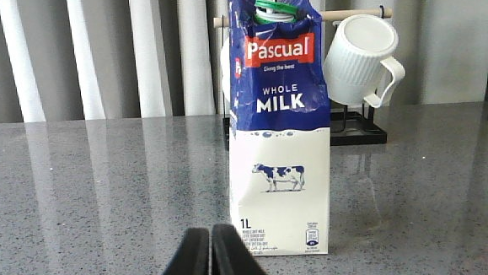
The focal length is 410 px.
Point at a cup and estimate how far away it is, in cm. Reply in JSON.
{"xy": [363, 45], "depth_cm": 51.0}
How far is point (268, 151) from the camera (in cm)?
29.5
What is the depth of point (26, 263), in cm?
34.2
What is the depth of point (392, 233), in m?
0.36
